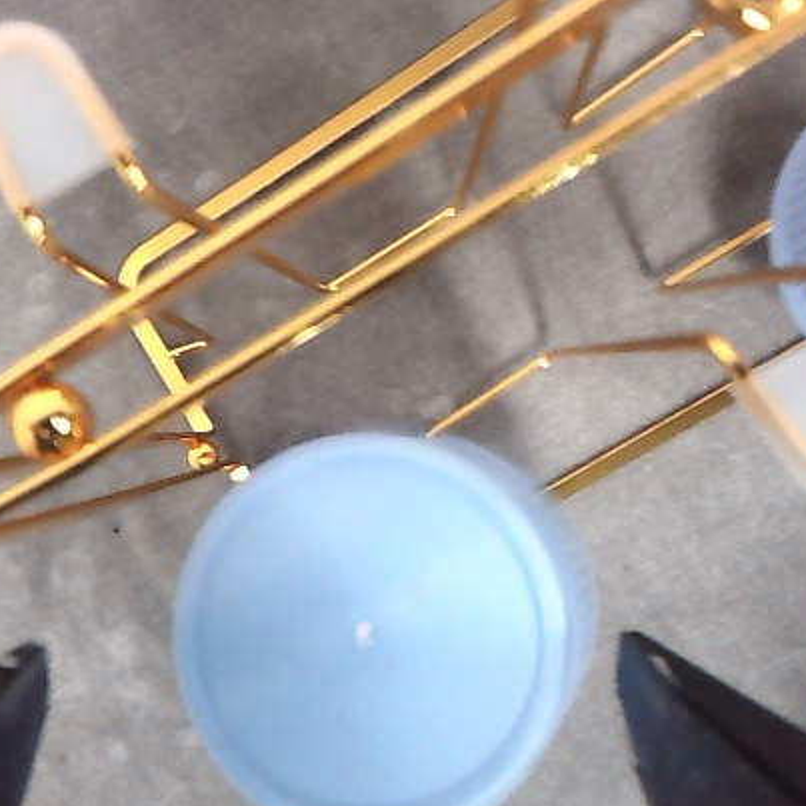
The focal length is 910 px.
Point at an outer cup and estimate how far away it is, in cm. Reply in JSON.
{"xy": [385, 627], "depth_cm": 13.0}
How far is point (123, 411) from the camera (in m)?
0.29
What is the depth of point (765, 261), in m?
0.26
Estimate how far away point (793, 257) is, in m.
0.23
